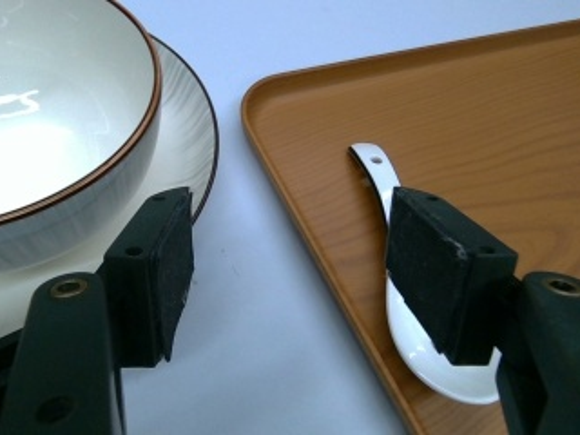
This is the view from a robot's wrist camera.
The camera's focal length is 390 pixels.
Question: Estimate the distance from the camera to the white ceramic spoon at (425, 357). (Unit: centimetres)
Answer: 15.4

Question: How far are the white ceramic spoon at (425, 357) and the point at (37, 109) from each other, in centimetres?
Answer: 18.3

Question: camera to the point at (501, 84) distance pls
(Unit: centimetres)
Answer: 28.4

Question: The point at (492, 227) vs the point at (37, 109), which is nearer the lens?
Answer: point at (37, 109)

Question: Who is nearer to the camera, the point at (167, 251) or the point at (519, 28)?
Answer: point at (167, 251)

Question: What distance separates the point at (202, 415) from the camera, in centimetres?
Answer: 13.7

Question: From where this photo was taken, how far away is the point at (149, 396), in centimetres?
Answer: 13.7

